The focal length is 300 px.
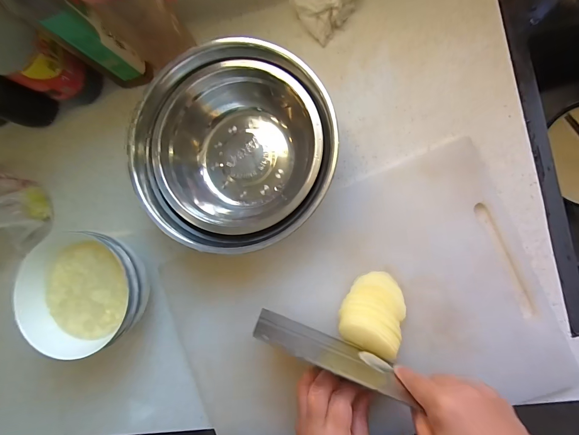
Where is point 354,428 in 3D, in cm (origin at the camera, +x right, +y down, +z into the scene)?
(6.7, 21.7, 30.7)

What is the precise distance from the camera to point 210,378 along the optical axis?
413 mm

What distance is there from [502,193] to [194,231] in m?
0.389

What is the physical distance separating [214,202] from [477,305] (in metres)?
0.353

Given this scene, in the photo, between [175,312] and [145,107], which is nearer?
[145,107]

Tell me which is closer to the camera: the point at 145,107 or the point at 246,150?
the point at 145,107

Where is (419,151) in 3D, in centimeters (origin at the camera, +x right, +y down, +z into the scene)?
(17.0, -8.6, 39.0)

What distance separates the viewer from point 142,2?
33.4 centimetres

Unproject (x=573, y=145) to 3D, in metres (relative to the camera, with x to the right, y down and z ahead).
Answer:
(0.478, -0.120, 0.502)

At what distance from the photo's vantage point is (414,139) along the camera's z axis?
1.293 ft

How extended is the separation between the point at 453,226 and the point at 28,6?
535mm

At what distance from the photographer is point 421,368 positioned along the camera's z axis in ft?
1.197

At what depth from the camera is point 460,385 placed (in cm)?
26.6

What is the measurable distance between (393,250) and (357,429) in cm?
20.4

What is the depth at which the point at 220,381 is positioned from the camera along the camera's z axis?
1.353 ft

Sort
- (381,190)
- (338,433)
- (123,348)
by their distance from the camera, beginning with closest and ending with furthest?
(338,433) → (381,190) → (123,348)

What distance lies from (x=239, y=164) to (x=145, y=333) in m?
0.280

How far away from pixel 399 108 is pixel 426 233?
0.169 metres

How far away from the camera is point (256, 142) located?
426 mm

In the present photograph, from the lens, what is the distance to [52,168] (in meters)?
0.479

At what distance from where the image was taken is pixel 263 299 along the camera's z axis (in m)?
0.415

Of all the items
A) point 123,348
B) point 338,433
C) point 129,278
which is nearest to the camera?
point 338,433
